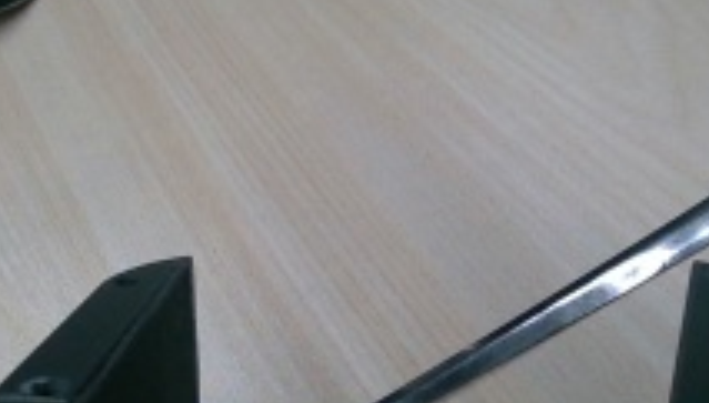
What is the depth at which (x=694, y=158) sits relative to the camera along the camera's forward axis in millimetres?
163

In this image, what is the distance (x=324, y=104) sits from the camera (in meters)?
0.185

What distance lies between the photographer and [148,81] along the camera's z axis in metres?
0.198

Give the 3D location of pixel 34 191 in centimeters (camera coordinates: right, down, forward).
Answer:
(-8.0, -0.2, 18.2)

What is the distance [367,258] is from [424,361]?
0.089ft

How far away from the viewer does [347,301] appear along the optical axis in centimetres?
15.5

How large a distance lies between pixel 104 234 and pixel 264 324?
0.156 feet

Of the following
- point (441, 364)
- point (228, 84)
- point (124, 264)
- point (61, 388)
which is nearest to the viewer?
point (61, 388)

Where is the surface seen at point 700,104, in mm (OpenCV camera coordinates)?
(82, -23, 171)

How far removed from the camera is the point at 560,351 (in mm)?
143

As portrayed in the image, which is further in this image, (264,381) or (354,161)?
(354,161)

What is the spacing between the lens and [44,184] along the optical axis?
183mm

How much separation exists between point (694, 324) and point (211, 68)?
0.142m

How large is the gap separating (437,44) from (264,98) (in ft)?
0.154

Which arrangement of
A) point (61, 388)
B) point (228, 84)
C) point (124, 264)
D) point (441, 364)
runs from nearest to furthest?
point (61, 388), point (441, 364), point (124, 264), point (228, 84)

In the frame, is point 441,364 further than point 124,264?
No

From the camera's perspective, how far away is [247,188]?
17.4 centimetres

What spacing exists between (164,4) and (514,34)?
10.0cm

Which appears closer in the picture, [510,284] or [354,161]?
[510,284]

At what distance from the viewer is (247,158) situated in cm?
17.9

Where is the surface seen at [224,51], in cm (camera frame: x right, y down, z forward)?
(-3.5, -4.0, 20.0)

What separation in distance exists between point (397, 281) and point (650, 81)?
3.16 inches

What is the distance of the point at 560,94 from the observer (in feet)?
0.582
